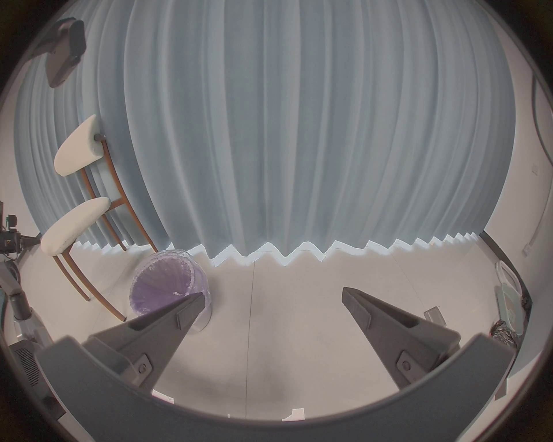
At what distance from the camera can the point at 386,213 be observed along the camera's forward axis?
0.59 metres

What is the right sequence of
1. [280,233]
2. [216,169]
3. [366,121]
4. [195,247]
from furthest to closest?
[195,247] → [280,233] → [216,169] → [366,121]

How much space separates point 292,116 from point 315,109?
0.270 ft

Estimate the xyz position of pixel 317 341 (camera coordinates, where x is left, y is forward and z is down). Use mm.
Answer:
(-140, 412, 411)

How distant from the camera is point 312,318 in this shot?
48.4 centimetres

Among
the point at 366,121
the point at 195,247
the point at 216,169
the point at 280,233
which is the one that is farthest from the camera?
the point at 195,247

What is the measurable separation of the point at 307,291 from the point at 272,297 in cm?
14.6

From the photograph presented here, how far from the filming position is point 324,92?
0.34m

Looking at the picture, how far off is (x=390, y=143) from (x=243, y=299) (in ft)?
2.70

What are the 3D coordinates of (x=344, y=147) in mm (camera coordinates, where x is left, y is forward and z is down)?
(-222, 429, -239)

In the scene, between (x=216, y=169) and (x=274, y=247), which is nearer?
(x=216, y=169)

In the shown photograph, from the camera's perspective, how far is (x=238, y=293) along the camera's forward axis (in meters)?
0.59

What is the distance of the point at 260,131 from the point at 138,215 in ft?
2.26

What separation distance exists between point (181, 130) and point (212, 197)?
28.2 centimetres

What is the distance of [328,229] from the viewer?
63.5 centimetres

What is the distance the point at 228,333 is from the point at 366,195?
0.75m

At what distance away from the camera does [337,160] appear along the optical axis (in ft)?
1.52

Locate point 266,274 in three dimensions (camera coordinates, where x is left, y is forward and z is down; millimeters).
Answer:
(44, 667, 250)

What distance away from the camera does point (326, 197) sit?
0.57 meters

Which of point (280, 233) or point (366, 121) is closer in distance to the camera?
point (366, 121)

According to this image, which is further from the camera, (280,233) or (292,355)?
(280,233)

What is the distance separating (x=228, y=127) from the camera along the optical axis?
0.39 m

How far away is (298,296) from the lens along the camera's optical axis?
570mm
